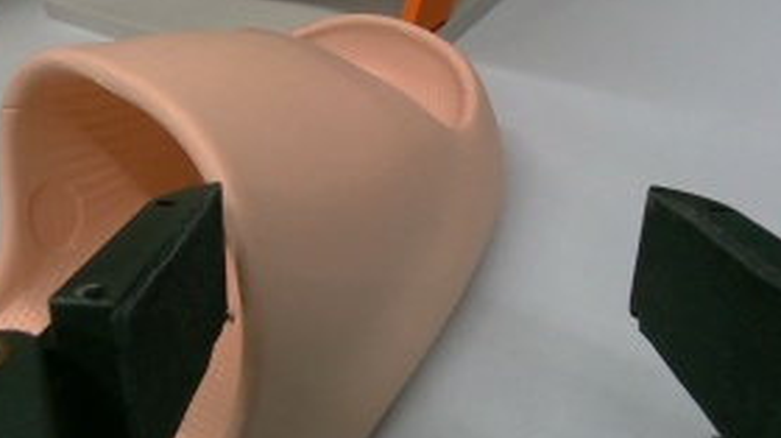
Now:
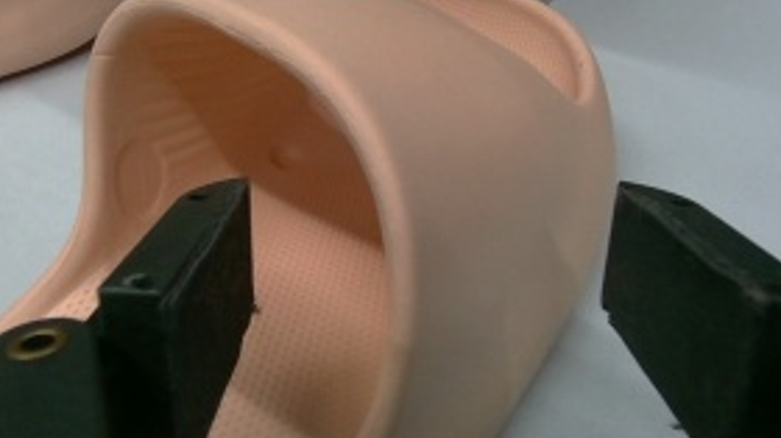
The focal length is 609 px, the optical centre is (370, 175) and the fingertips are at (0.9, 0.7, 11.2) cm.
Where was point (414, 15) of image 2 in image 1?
[295, 61]
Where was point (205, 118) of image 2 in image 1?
[118, 158]
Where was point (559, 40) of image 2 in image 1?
[451, 71]
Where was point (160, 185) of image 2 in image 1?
[76, 221]
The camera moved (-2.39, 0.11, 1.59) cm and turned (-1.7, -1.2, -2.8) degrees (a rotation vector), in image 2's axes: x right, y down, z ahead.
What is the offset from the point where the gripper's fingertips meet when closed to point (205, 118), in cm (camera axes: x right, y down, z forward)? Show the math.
In image 1: (118, 158)
Lens distortion: small
With the camera's turn undone = (118, 158) rotated by (1.7, 1.2, 2.8) degrees = (134, 128)
Disparity in x = 134 - 205 = -71 px
Pixels from centre = 134 - 370 = -236 px
Depth = (focal length · move right - pixels from centre · move ahead) / disparity = (609 · (-2.39) - (-236) · 1.59) / (-71) = (-1455.51 - (-375.24)) / (-71) = -1080.27 / (-71) = 15.2 cm
Right of the camera = (x - centre x) · depth / focal length = (205 - 370) · 15.2 / 609 = -4.1 cm
Down from the camera = (y - centre y) · depth / focal length = (118 - 175) · 15.2 / 609 = -1.4 cm
Offset = (right, down, depth) - fingertips = (-4.1, -1.4, 15.2) - (0.9, 0.7, 11.2) = (-5.0, -2.1, 4.0) cm
Would the fingertips close on that exact spot? no
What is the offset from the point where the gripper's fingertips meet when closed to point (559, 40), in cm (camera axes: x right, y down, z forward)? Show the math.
In image 1: (451, 71)
Lens distortion: small
With the camera's turn undone = (451, 71) rotated by (1.7, 1.2, 2.8) degrees = (470, 56)
Disparity in x = 470 - 559 = -89 px
Pixels from centre = 470 - 370 = 100 px
Depth = (focal length · move right - pixels from centre · move ahead) / disparity = (609 · (-2.39) - 100 · 1.59) / (-89) = (-1455.51 - 159) / (-89) = -1614.51 / (-89) = 18.1 cm
Right of the camera = (x - centre x) · depth / focal length = (559 - 370) · 18.1 / 609 = 5.6 cm
Down from the camera = (y - centre y) · depth / focal length = (40 - 175) · 18.1 / 609 = -4.0 cm
Offset = (right, down, depth) - fingertips = (5.6, -4.0, 18.1) - (0.9, 0.7, 11.2) = (4.7, -4.7, 6.9) cm
Would the fingertips close on that exact spot? no
